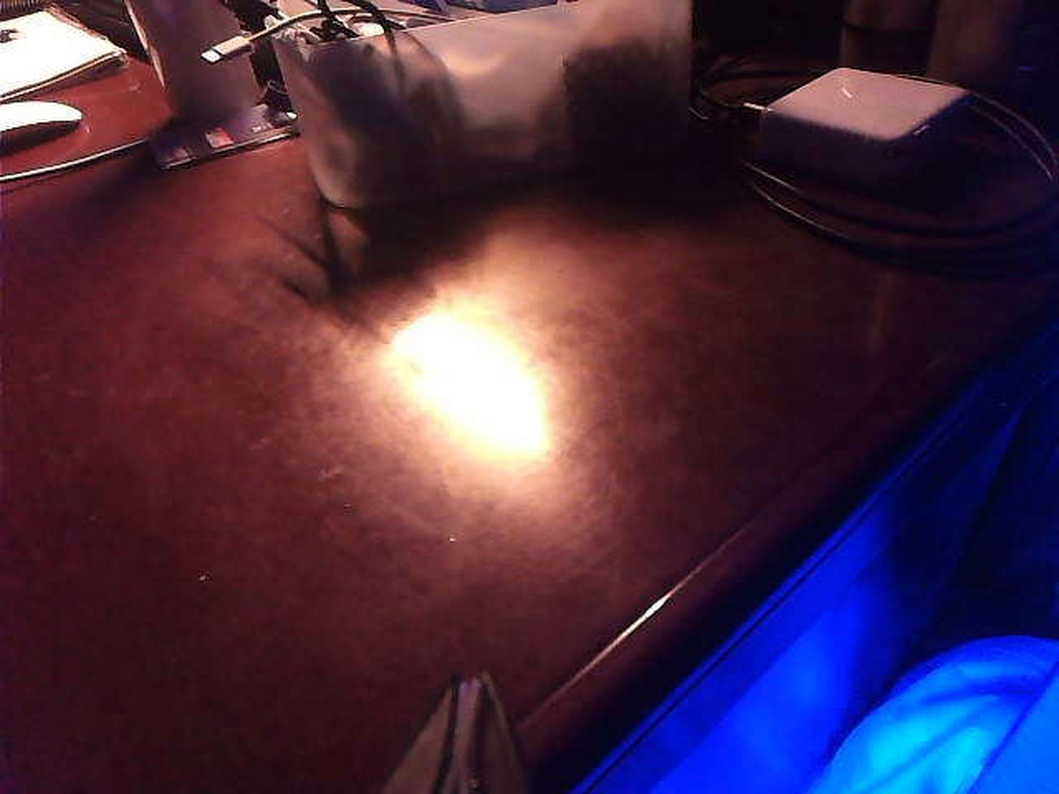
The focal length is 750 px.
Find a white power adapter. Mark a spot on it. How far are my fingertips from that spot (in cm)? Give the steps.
Where the fingertips would meet: at (468, 687), depth ≈ 9.6 cm
White power adapter: at (862, 128), depth ≈ 36.6 cm
Ahead = object depth − fingertip depth = 36.6 − 9.6 = 27.0 cm
Right of the fingertips ≈ 16.6 cm
Down from the fingertips ≈ -16.6 cm
Distance = √(ahead² + right² + down²) = √(27.0² + 16.6² + (-16.6)²) = 35.8 cm
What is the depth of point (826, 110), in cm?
38.7
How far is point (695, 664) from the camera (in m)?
0.200
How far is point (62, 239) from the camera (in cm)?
42.0
